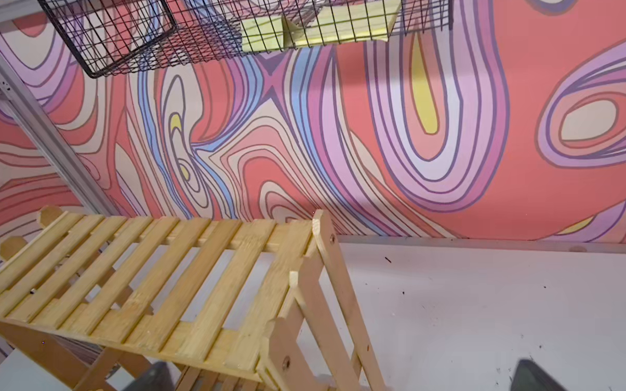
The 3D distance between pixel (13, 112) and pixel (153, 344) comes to 0.718 m.
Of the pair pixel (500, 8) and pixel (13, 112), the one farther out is pixel (13, 112).
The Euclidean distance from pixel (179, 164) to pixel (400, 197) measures 0.437 m.
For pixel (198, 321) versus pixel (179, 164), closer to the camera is pixel (198, 321).
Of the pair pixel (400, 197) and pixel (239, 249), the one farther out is pixel (400, 197).
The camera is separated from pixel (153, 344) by 0.218 m.
